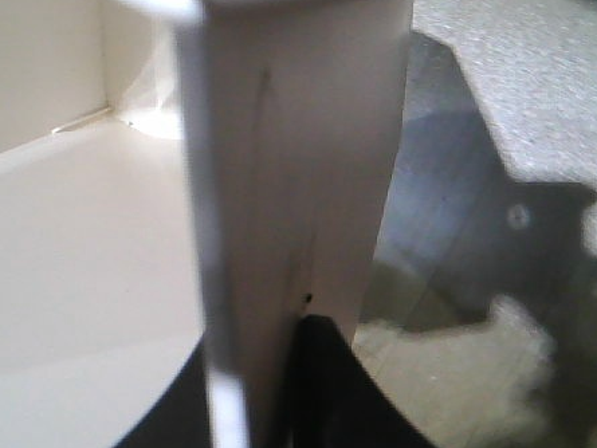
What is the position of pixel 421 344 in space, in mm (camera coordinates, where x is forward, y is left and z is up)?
(741, -135, -130)

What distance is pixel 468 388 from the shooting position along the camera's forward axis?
745 mm

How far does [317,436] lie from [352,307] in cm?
14.0

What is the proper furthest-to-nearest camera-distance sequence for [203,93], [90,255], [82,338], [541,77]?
[541,77], [90,255], [82,338], [203,93]

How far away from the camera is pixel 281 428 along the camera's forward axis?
0.111 m

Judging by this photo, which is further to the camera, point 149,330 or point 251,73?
point 149,330

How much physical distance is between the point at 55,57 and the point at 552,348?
0.541 m

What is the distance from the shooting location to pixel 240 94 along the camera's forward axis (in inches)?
3.30

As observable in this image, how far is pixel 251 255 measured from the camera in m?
0.093

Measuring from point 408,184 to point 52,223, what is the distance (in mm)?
414

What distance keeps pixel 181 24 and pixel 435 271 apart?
67.3 centimetres

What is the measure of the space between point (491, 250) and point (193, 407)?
0.657 meters

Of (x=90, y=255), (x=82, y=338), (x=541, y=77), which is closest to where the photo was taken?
(x=82, y=338)

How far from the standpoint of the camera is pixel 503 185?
0.676m

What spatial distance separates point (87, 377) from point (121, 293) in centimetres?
7.2

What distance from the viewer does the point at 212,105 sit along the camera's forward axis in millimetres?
74

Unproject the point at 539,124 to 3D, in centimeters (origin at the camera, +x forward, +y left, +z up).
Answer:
(65.2, -23.2, 9.7)

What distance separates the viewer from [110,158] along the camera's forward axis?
1.659ft

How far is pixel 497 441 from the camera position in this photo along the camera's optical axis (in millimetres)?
746

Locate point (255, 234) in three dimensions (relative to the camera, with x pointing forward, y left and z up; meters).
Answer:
(0.095, 0.006, -0.001)

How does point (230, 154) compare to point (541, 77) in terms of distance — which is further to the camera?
point (541, 77)

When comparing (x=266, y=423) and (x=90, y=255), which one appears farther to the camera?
(x=90, y=255)

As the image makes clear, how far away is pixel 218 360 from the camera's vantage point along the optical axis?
0.317ft
